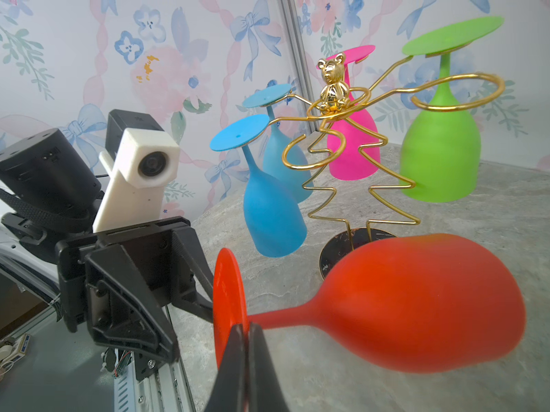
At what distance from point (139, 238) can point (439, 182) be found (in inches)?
13.10

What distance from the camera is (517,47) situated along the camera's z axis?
17.63 inches

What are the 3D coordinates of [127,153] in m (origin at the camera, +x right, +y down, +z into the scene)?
(-0.088, -0.029, 0.127)

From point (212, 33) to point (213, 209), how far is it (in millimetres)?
476

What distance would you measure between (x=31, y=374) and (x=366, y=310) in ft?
2.530

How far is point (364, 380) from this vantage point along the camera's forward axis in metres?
0.328

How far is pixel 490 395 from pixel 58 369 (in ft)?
2.493

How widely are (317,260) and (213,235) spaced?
1.006 ft

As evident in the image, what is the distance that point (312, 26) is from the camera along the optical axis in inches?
27.88

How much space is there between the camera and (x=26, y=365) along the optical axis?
0.489 m

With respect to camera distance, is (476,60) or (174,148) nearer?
(174,148)

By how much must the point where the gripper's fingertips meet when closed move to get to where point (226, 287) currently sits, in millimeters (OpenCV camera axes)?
(-12, -12, 21)

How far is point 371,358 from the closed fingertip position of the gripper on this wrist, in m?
0.081

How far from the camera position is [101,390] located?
0.404 m

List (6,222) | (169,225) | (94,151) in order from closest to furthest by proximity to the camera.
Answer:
(169,225) < (6,222) < (94,151)

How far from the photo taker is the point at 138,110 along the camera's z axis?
1.872 feet

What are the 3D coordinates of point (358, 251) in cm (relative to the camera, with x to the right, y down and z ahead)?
(5.2, 2.8, 15.6)

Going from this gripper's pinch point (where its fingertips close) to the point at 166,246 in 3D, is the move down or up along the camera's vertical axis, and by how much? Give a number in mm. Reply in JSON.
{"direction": "up", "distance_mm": 19}

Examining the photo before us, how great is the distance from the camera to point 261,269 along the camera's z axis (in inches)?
20.03

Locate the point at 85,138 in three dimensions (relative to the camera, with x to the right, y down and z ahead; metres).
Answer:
(-0.479, -0.159, 0.524)

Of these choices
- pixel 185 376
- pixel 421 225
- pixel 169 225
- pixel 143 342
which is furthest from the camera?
pixel 421 225

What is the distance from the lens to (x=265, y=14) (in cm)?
69.7

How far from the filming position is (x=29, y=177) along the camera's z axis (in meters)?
0.157

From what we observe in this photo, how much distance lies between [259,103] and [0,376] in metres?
0.848

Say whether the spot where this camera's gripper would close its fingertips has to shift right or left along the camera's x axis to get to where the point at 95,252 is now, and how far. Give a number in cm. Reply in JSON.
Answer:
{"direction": "left", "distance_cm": 10.1}

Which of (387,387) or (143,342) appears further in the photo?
(387,387)

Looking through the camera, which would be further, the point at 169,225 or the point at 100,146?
the point at 100,146
